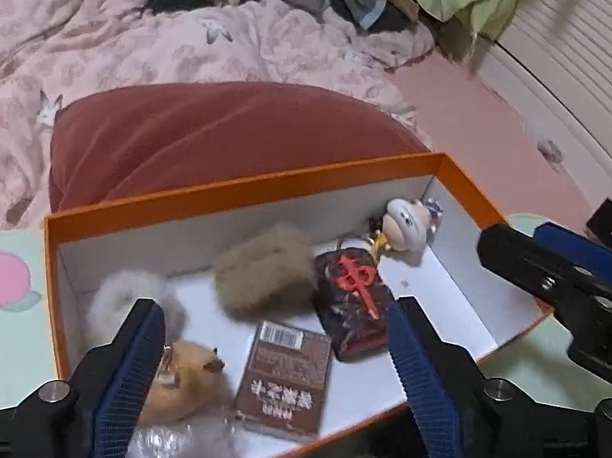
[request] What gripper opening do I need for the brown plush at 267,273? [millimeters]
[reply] 53 mm
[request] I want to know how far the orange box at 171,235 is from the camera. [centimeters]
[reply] 20.9 cm
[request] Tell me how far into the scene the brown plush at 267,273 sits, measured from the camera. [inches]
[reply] 8.2 in
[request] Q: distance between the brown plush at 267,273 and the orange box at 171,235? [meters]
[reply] 0.051 m
